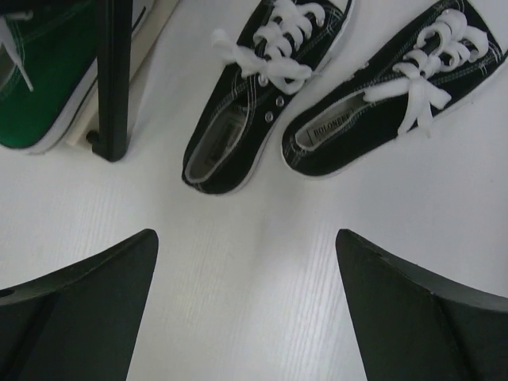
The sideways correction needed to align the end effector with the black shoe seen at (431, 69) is 140mm to the right.
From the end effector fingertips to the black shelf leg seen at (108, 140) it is 201mm.
